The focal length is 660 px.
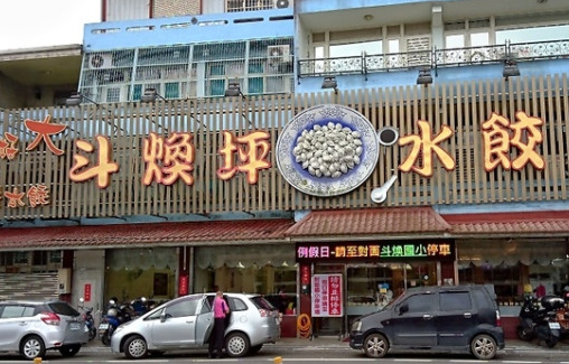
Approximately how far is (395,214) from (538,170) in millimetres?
4162

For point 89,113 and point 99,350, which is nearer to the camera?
point 99,350

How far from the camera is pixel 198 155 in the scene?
2071cm

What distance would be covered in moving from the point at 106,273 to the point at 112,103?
5511 mm

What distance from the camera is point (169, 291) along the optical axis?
21304mm

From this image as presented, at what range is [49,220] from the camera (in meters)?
22.3

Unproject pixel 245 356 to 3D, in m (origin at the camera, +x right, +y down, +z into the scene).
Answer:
(-0.88, 4.04, 15.50)

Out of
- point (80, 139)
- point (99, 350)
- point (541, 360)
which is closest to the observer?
point (541, 360)

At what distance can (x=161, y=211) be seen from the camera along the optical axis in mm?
20791

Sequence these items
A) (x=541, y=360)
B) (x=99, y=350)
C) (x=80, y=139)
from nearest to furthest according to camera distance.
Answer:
(x=541, y=360), (x=99, y=350), (x=80, y=139)

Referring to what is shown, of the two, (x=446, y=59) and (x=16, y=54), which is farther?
(x=16, y=54)

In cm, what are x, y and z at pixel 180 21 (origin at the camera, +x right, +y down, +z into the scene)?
(-352, -547, 2277)

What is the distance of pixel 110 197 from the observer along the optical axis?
21.2m

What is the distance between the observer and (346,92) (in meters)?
19.7

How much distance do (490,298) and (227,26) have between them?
12967 millimetres

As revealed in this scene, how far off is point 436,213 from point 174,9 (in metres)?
12.3

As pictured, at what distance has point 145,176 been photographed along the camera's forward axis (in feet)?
68.6

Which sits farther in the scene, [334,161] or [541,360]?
[334,161]

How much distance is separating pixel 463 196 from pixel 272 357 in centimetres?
719

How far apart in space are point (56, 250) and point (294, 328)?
7699 mm

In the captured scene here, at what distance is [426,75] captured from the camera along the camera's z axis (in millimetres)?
18947

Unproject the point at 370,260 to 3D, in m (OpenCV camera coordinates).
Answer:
(2.47, 2.26, 18.99)

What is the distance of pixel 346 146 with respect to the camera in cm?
1935
